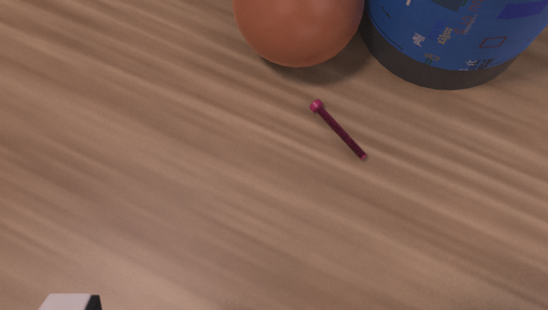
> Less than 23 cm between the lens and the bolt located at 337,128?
yep
